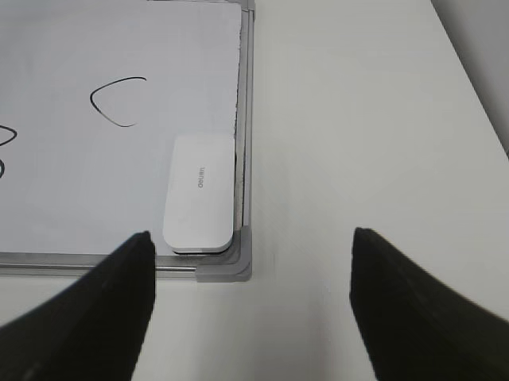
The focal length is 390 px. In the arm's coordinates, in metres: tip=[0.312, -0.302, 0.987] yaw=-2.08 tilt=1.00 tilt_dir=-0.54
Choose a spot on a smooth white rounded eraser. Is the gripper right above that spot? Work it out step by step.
Smooth white rounded eraser: pixel (199, 194)
Where the gripper would land: (236, 363)
Offset right in the picture ~ -0.037 m
Offset up in the picture ~ 0.155 m
Picture right, in the arm's axes = (cos(yaw), sin(yaw)) = (cos(-2.08), sin(-2.08)) = (-0.487, -0.873)
Picture up, in the arm's axes = (-sin(yaw), cos(yaw)) = (0.873, -0.487)
Move = offset right * picture right + offset up * picture up = -0.037 * (-0.487, -0.873) + 0.155 * (0.873, -0.487) = (0.153, -0.043) m
Target = tip + move = (0.312, -0.302) + (0.153, -0.043) = (0.465, -0.345) m
Length of the move = sqrt(0.153**2 + (-0.043)**2) = 0.159 m
Lined up (within 0.02 m)? 0.159 >= 0.02, so no
